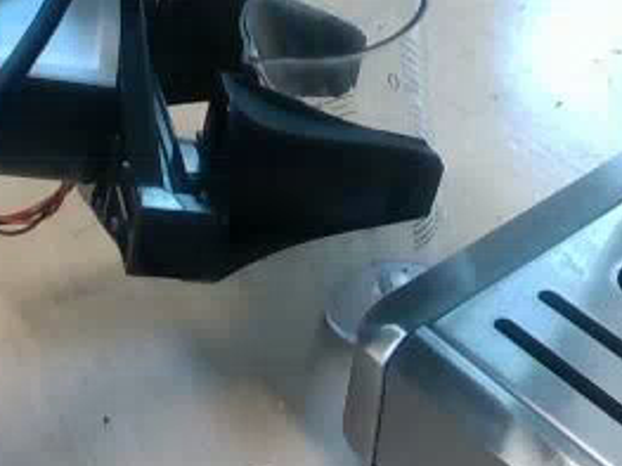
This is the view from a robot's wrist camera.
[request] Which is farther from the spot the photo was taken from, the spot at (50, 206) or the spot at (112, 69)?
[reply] The spot at (50, 206)
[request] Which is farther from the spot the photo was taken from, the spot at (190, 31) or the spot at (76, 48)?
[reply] The spot at (190, 31)
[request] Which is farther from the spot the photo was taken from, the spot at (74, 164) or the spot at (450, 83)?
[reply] The spot at (450, 83)
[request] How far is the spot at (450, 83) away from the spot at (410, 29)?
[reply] 181 mm
